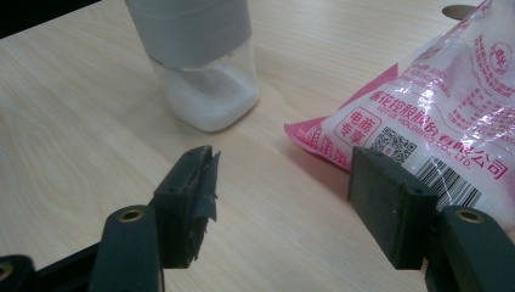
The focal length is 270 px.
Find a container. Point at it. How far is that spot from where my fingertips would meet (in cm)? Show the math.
Where the fingertips would meet: pixel (277, 161), depth ≈ 11.2 cm
Container: pixel (201, 73), depth ≈ 19.0 cm
Ahead = object depth − fingertip depth = 19.0 − 11.2 = 7.8 cm
Right of the fingertips ≈ -4.9 cm
Down from the fingertips ≈ -5.9 cm
Distance = √(ahead² + right² + down²) = √(7.8² + (-4.9)² + (-5.9)²) = 10.9 cm
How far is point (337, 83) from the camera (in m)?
0.262
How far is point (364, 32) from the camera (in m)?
0.324
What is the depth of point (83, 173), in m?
0.218
